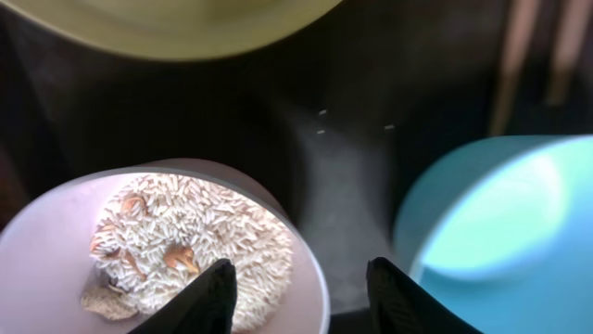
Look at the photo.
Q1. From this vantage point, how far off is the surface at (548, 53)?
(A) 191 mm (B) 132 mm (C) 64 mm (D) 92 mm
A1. B

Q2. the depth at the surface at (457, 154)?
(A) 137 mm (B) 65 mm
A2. A

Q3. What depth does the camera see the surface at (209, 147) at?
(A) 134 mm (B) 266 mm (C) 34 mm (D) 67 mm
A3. A

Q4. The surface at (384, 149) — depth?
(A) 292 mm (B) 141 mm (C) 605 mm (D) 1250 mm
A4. B

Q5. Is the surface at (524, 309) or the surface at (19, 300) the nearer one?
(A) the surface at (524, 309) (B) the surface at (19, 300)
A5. B

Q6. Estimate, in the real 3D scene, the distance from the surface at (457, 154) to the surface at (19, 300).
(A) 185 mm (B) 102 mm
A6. A

